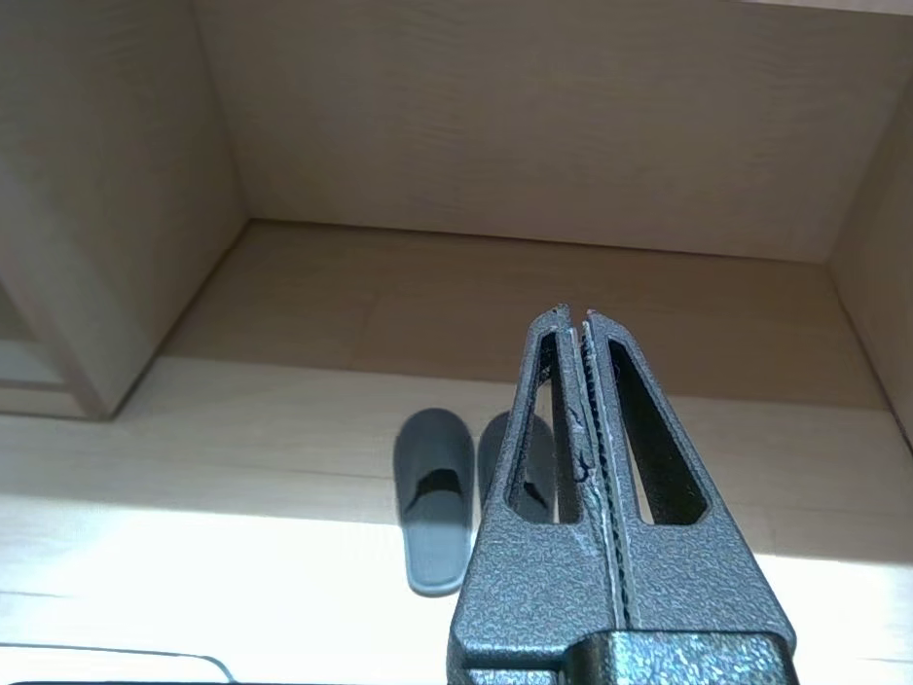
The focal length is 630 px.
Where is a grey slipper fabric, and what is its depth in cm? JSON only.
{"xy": [433, 450], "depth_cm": 81.5}
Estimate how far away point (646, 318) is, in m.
1.106
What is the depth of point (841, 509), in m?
0.849
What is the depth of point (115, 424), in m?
0.888
